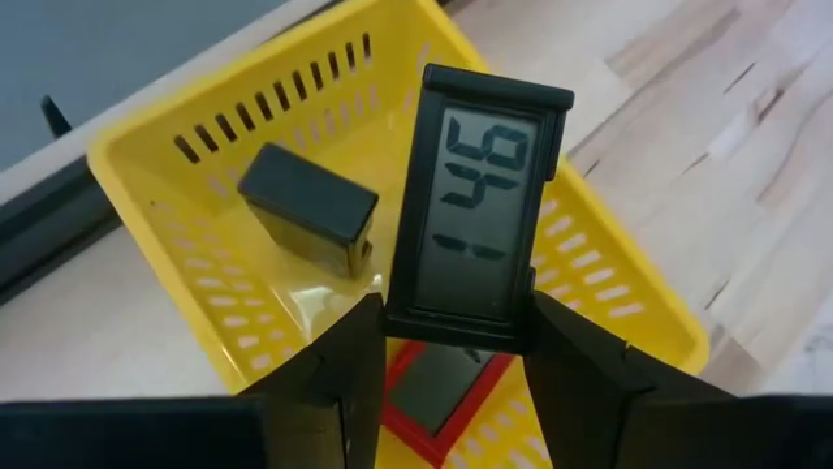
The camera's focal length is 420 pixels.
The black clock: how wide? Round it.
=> Maybe 3 centimetres.
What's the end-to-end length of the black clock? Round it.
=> 6 centimetres end to end.
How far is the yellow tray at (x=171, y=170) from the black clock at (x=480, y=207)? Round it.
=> Somewhere around 10 centimetres.
